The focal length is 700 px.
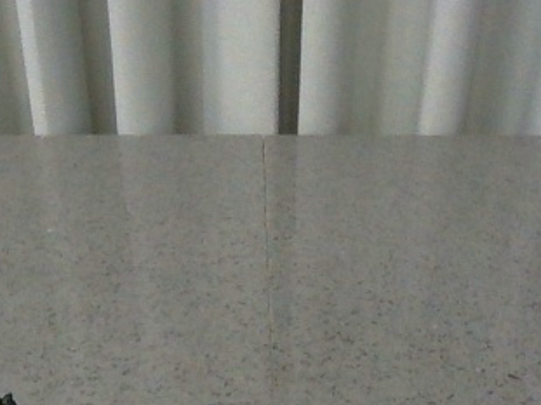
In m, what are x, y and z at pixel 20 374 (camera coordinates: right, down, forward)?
(-0.129, 0.089, 0.344)

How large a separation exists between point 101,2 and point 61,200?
219mm

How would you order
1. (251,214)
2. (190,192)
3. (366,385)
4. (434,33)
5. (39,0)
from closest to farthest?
(366,385)
(251,214)
(190,192)
(39,0)
(434,33)

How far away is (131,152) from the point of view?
0.622m

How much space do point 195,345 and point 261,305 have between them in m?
0.054

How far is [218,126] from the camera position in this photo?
2.301ft

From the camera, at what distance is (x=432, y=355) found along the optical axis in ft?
1.217

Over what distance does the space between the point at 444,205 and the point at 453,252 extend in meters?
0.075

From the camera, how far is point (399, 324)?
39.7cm

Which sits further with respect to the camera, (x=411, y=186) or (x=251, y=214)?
(x=411, y=186)

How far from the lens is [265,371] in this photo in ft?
1.162

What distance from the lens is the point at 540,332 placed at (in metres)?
0.393

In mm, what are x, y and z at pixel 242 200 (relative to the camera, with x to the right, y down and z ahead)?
(-22, -1, 539)

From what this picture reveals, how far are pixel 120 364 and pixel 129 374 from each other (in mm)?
10

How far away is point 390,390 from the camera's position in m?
0.345

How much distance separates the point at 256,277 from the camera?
43.8cm

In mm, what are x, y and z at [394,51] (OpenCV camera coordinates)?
(118, -144, 688)

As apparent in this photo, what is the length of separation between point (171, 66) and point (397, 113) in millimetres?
229

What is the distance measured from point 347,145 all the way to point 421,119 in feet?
0.327

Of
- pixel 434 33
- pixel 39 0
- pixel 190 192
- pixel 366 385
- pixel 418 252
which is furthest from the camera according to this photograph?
pixel 434 33

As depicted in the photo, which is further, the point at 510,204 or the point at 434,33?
the point at 434,33

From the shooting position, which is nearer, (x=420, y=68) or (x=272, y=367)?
(x=272, y=367)

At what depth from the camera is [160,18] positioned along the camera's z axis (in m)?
0.647
